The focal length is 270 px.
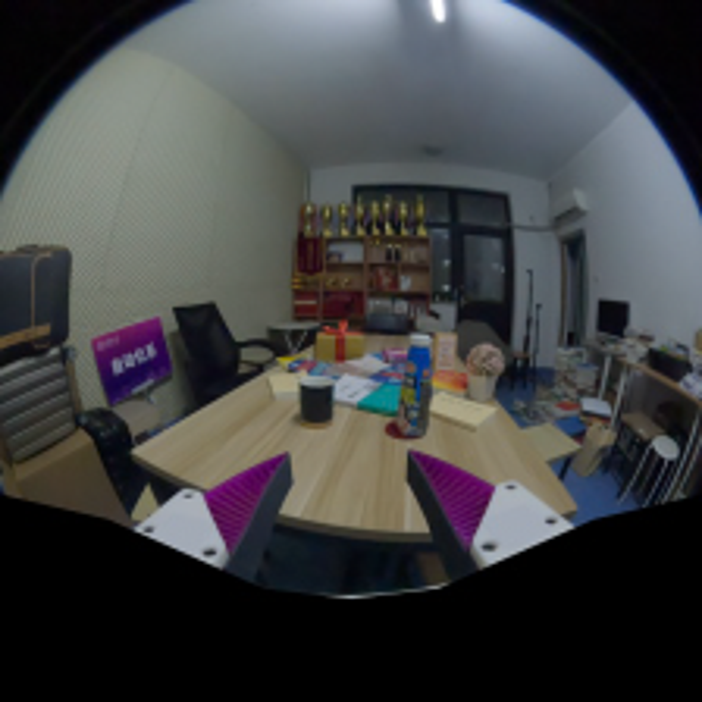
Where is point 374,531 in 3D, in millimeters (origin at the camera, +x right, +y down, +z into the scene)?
(29, 243, 307)

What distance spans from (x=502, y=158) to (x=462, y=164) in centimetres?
67.8

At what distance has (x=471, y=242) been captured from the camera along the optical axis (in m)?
3.424

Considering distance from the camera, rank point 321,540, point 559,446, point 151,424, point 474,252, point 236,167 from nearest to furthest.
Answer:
point 321,540 → point 559,446 → point 151,424 → point 236,167 → point 474,252

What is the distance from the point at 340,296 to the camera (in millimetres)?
3621

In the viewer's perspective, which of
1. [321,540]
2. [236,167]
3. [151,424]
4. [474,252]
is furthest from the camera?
[474,252]

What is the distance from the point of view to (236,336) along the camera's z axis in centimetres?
254.0

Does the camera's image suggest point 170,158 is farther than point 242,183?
No

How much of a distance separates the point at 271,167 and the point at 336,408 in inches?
121.12

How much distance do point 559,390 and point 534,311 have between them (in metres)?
1.877

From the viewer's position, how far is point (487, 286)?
3506mm

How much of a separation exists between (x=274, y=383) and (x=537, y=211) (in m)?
4.418

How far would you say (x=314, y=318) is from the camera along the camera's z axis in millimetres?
3744

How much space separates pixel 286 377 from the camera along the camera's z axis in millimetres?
910

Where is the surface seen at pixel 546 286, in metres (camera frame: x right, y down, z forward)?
(2.939, -0.950, 3.288)

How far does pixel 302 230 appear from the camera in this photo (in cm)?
359.7

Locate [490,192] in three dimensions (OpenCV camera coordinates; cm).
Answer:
(203.8, -232.0, 317.2)

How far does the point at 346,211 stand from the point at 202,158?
7.409 ft

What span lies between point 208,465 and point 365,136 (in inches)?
140.34

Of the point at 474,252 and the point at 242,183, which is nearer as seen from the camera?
the point at 242,183

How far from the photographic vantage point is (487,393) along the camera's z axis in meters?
0.754

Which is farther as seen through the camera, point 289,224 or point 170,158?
point 289,224

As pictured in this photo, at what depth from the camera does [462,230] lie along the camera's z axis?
3.409 m
